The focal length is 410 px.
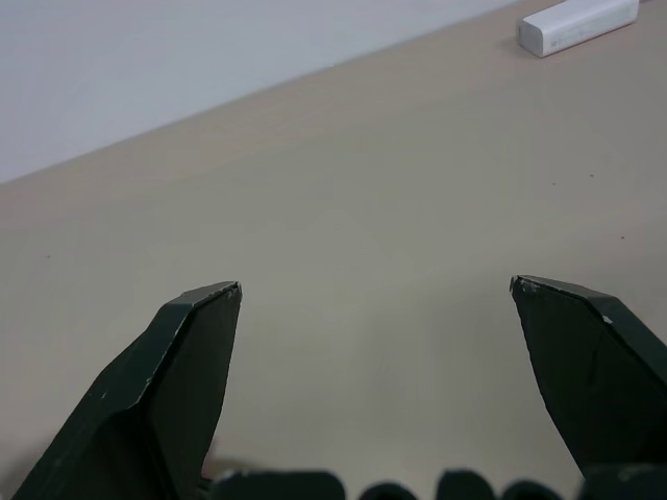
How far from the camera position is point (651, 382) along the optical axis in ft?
0.208

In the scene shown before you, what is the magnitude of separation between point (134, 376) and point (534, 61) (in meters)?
0.437

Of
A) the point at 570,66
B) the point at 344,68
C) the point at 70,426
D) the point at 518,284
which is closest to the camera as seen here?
the point at 70,426

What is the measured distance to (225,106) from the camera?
1.865ft

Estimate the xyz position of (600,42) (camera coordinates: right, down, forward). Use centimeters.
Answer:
(24.6, -18.8, 36.8)

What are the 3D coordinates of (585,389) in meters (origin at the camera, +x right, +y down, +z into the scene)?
(0.046, 0.025, 0.074)

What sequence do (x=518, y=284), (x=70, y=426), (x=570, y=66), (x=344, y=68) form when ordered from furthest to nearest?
(x=344, y=68) → (x=570, y=66) → (x=518, y=284) → (x=70, y=426)

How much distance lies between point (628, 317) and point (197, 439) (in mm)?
78

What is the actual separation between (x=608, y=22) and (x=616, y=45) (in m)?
0.024

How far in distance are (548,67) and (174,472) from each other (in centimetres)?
42.8

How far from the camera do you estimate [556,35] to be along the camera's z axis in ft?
1.194

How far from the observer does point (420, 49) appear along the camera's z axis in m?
0.485

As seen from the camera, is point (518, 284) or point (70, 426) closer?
point (70, 426)

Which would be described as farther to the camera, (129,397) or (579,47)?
(579,47)

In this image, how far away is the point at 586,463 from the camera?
0.239ft

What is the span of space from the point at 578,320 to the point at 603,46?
40.0 cm

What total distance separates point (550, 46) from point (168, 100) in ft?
1.562

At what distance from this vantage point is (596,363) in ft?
0.232

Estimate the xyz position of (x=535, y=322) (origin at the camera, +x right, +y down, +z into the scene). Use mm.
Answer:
(47, 16, 92)

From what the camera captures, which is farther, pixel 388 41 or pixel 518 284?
pixel 388 41

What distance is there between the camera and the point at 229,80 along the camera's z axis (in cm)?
55.8

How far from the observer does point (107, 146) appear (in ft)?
2.029

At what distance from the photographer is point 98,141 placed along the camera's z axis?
24.40 inches
